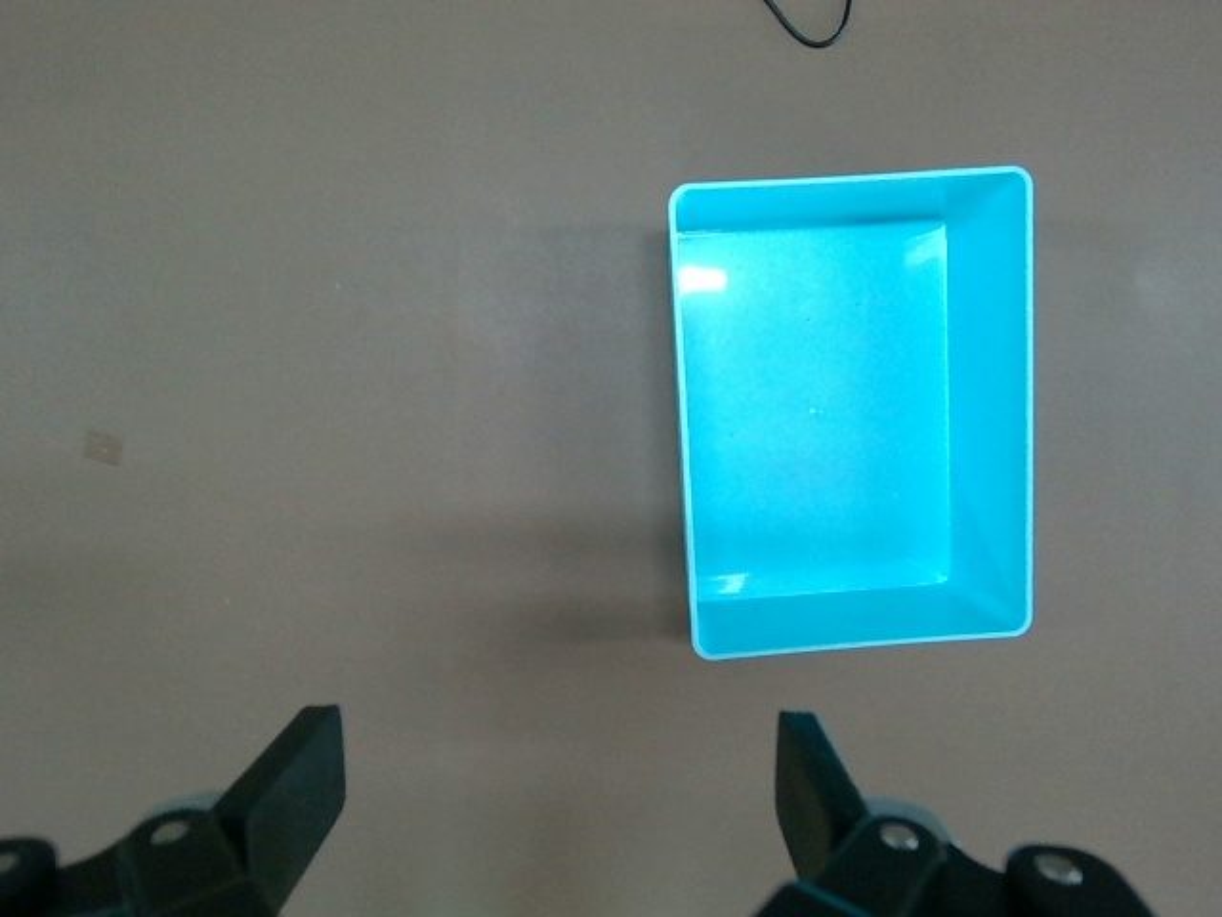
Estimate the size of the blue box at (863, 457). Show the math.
True size ≈ 32.6 cm
Opposite edges: (848, 177), (874, 644)
Size in the image = √((874 - 848)² + (644 - 177)²) = 468 px
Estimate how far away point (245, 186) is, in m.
0.565
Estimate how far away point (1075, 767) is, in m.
0.635
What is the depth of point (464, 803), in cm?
62.3
